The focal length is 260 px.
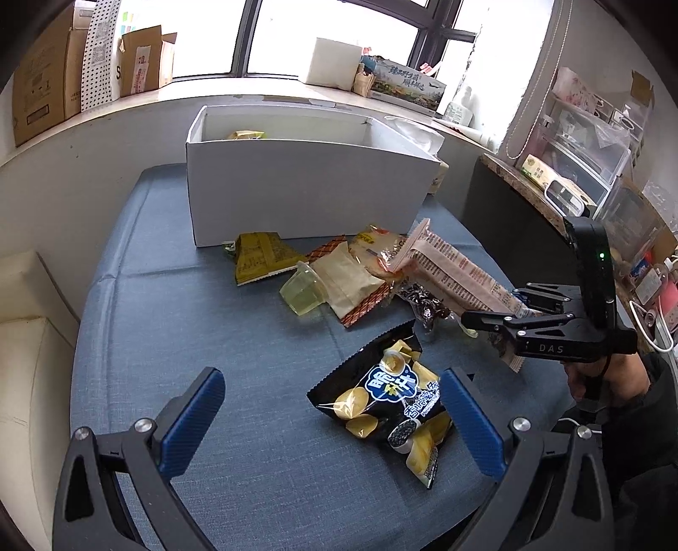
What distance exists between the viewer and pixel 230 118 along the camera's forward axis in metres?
0.312

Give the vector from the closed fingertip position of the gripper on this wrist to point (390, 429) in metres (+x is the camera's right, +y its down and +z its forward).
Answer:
(0.038, 0.056, 0.024)

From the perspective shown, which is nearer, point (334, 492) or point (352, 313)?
point (334, 492)

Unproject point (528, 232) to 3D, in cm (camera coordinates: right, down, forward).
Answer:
(88.4, -28.0, 92.1)

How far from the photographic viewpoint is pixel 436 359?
0.769ft

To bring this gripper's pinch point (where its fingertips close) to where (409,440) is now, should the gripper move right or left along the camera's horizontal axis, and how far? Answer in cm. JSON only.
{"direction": "right", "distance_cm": 5.0}

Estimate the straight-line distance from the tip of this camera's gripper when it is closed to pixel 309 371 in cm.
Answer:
7.8

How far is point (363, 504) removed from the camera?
13.8 cm

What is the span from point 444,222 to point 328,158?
285 mm

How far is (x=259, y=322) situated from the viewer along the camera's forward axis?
0.715 feet

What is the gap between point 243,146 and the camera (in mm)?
192

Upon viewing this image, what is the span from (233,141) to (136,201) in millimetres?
234

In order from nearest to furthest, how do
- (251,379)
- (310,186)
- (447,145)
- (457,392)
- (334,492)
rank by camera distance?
(457,392), (334,492), (251,379), (310,186), (447,145)

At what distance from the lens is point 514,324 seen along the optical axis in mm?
181

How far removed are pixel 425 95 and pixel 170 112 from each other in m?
0.821

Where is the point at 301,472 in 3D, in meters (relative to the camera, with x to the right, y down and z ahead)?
(-0.023, 0.123, 0.147)

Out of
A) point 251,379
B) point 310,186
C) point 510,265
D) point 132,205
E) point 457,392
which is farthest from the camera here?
point 510,265

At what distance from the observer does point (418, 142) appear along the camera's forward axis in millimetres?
431

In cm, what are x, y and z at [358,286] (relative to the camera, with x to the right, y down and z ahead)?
(2.3, -0.7, 24.5)

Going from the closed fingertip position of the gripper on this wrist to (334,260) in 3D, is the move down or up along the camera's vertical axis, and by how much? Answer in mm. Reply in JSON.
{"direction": "up", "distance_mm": 67}

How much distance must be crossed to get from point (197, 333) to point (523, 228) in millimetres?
1289

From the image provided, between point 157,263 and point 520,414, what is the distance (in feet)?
1.391

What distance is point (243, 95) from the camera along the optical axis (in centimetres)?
34.2

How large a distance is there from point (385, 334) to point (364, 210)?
167 mm

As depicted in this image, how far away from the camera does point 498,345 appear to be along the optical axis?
0.202 m

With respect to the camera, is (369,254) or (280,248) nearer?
(280,248)

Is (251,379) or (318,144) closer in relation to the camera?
(251,379)
